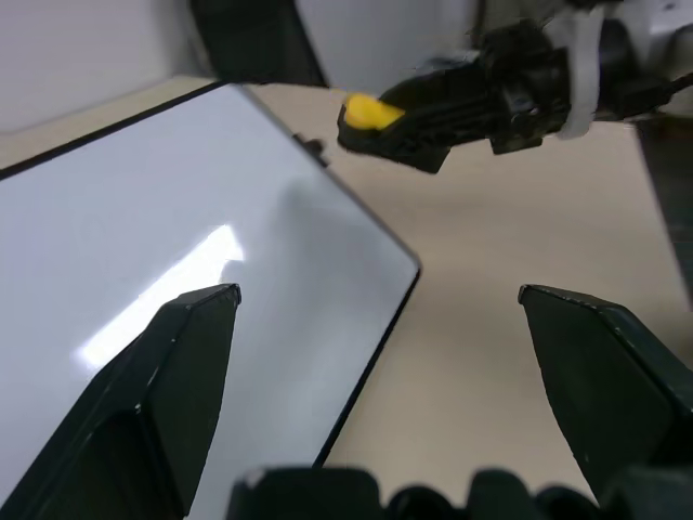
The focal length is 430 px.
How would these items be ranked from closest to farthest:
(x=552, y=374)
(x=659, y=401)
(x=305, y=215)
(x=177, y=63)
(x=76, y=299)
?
(x=659, y=401) → (x=552, y=374) → (x=76, y=299) → (x=305, y=215) → (x=177, y=63)

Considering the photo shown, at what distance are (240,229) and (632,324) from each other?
0.22 m

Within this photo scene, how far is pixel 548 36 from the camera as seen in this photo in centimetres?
19.6

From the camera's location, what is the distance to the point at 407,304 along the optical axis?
12.90 inches

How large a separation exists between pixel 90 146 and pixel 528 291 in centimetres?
23.1

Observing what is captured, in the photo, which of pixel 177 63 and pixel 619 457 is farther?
pixel 177 63

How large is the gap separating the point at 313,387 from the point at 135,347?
0.582 feet

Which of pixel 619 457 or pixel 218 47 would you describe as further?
pixel 218 47

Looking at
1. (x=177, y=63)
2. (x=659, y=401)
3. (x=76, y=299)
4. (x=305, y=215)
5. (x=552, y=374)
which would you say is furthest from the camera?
(x=177, y=63)

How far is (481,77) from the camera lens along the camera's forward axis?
213 millimetres

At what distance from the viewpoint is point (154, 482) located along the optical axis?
0.07 meters

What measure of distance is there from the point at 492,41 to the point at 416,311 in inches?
7.31

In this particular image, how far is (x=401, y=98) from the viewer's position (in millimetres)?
238

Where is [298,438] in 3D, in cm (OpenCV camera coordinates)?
(-2.5, 8.9, 21.6)

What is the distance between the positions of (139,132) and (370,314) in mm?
181

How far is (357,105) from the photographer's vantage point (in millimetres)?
230

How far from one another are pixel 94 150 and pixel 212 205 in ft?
0.22

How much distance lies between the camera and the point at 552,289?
0.316 feet

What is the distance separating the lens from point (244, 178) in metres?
0.28

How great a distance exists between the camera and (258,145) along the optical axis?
0.999 ft

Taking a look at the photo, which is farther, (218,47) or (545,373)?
(218,47)

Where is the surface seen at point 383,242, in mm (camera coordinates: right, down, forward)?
(28, -15, 332)

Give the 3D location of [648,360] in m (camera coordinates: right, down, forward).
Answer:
(0.046, 0.015, 0.065)
